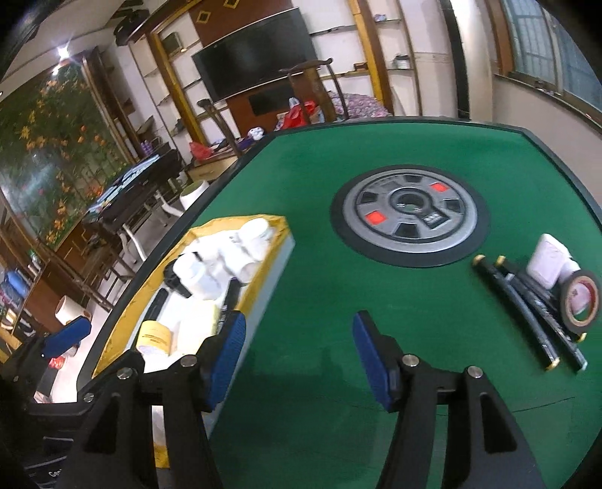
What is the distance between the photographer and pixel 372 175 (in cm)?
37.5

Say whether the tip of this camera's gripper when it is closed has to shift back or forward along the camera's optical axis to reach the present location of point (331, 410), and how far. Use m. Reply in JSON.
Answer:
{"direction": "forward", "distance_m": 0.028}

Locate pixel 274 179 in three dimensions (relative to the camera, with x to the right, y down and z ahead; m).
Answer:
(-0.051, -0.153, 0.461)

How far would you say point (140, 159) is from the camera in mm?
2668

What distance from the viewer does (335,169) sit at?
424mm

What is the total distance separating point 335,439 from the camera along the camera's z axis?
138 mm

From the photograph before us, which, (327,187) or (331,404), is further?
(327,187)

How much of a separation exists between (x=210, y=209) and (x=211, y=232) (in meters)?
0.141

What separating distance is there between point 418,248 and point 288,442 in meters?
0.238

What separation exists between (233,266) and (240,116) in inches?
103.42

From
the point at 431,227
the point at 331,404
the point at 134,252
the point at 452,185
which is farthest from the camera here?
the point at 134,252

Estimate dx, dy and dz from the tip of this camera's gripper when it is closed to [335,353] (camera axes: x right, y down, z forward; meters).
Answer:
(0.031, 0.052, 0.063)

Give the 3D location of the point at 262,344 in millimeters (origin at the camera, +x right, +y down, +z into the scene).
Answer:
(-37, 90, 217)

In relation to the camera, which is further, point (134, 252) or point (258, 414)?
point (134, 252)

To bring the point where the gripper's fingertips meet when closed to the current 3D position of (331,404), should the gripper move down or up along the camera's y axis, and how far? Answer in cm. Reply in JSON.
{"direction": "down", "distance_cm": 8.7}

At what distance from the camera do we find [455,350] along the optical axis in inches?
6.15

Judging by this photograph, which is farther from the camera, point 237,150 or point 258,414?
point 237,150

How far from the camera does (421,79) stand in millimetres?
1450

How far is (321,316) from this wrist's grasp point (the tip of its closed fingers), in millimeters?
99

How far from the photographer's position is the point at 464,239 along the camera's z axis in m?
0.231

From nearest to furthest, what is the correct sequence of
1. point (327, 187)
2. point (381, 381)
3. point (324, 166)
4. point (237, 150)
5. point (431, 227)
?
1. point (381, 381)
2. point (431, 227)
3. point (327, 187)
4. point (324, 166)
5. point (237, 150)

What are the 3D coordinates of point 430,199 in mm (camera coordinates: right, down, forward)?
(189, -78, 292)

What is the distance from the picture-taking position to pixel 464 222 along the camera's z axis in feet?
0.806

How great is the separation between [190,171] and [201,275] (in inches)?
110.47

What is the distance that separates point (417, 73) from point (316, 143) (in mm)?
1767

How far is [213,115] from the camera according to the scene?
1.181m

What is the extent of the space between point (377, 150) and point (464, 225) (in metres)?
0.273
